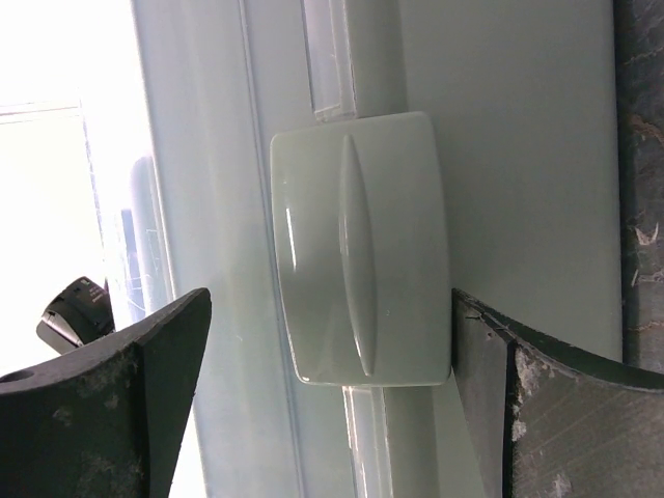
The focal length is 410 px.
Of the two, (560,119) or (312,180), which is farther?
(560,119)

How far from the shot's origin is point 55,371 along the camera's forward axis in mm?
77

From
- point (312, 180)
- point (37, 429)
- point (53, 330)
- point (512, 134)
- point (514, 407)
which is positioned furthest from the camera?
point (53, 330)

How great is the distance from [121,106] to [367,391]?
0.151 meters

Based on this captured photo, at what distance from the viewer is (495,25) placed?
0.472 ft

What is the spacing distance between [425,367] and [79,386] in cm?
9.8

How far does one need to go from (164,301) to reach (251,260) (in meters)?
0.044

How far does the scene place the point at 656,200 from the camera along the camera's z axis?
0.493ft

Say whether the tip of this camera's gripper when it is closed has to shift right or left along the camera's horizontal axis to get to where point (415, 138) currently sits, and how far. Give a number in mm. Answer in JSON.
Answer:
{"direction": "right", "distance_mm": 28}

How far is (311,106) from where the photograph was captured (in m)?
0.153

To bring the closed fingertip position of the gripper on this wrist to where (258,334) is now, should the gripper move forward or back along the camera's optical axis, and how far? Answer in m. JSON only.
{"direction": "forward", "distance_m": 0.029}

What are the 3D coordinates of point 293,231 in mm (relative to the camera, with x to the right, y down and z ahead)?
(-12, -6, 131)

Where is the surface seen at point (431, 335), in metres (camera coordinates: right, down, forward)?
(0.032, 0.027, 0.131)

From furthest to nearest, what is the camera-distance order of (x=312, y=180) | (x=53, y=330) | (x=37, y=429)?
(x=53, y=330), (x=312, y=180), (x=37, y=429)

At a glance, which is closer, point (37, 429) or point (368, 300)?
point (37, 429)

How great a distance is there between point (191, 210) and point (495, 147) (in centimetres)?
12.2

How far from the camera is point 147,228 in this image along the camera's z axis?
17.1 cm

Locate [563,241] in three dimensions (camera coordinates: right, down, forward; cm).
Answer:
(9.3, -0.4, 16.0)

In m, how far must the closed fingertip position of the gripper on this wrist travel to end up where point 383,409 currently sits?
0.050

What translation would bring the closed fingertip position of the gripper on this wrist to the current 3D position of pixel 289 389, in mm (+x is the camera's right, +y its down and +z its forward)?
(-16, 45, 34)

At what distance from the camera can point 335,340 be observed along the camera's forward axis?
0.134 metres

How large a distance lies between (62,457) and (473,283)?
0.450ft

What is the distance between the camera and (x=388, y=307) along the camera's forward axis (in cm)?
13.1

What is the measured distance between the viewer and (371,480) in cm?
16.5

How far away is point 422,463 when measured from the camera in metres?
0.161

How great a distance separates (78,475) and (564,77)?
18.6cm

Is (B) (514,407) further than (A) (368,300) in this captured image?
No
